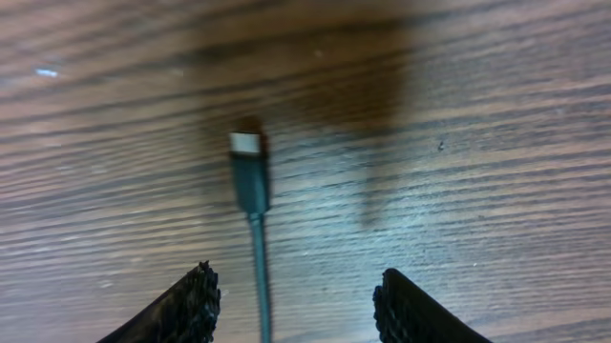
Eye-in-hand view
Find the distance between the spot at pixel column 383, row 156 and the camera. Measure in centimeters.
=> Looks like 9.9 cm.
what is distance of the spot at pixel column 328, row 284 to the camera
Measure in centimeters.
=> About 12.8 cm from the camera.
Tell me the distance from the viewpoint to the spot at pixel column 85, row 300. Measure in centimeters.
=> Roughly 14.7 cm.
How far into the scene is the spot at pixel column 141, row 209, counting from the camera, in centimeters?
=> About 11.7 cm from the camera.
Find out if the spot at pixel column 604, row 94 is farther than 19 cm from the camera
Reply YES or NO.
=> NO
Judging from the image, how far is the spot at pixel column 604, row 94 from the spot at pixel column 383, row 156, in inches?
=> About 2.4 in, straight-line.
